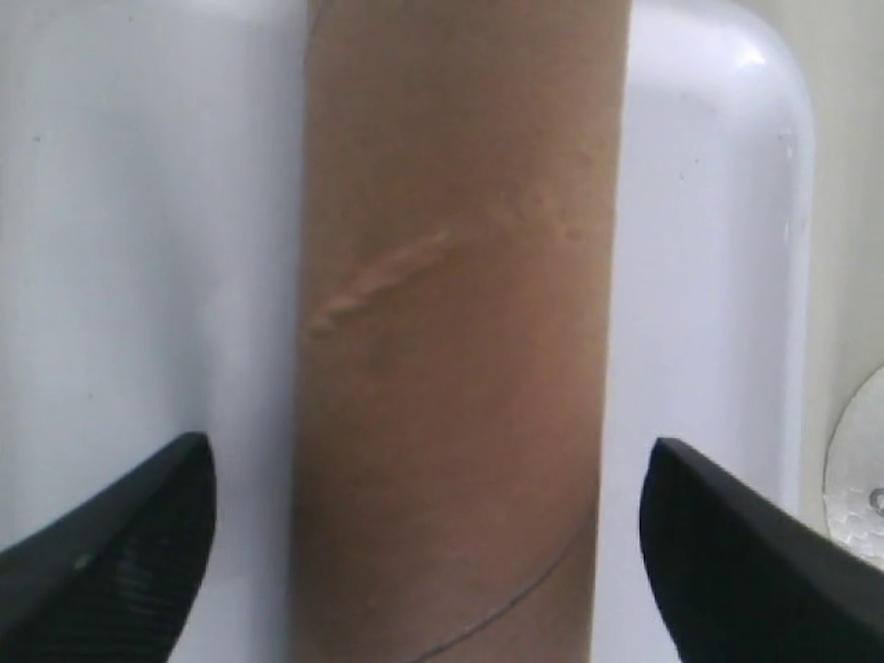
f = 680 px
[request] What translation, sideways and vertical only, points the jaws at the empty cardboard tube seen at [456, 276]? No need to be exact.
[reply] Move 0cm to the right and 4cm up to align with the empty cardboard tube seen at [456, 276].
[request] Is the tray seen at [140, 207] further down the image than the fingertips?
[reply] No.
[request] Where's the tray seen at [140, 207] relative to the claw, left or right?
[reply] Left, no doubt.
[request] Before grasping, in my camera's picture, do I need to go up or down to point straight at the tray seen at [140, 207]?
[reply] Up, as the camera sees it.
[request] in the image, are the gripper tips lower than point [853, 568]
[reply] No.
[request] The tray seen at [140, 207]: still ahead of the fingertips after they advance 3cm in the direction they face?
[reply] No
